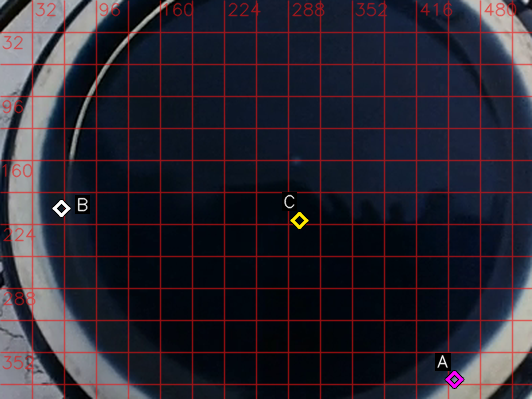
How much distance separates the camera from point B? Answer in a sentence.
The range from the camera to point B is 8.0 cm.
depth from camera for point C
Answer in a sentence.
The camera is separated from point C by 7.8 cm.
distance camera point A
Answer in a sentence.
The range from the camera to point A is 6.2 cm.
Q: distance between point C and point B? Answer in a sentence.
Point B lies at a distance from point C of about 4.4 cm.
